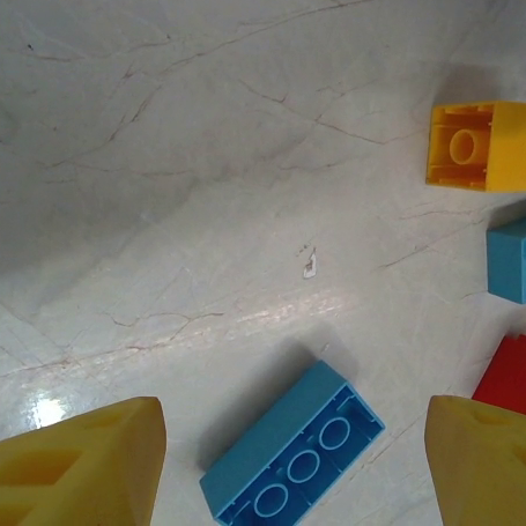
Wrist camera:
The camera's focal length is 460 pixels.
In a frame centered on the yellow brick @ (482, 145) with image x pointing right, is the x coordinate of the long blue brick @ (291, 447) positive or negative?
negative
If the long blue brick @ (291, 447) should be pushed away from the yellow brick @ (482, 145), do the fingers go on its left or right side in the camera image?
right
